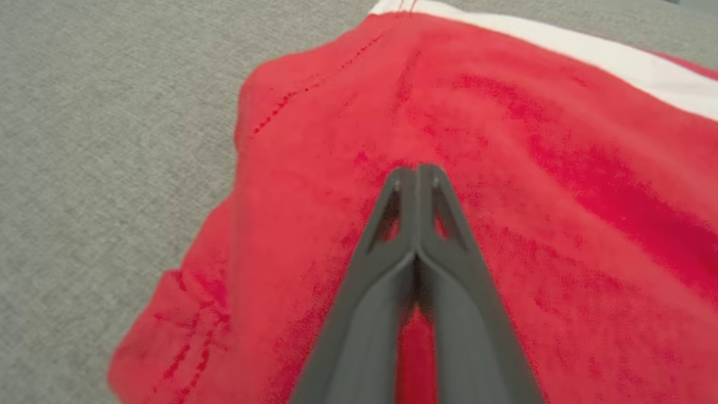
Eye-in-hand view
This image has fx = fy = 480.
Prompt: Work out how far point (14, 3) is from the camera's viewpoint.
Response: 241mm.

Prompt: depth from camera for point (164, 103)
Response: 186mm.

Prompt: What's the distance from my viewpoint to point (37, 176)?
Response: 169mm.

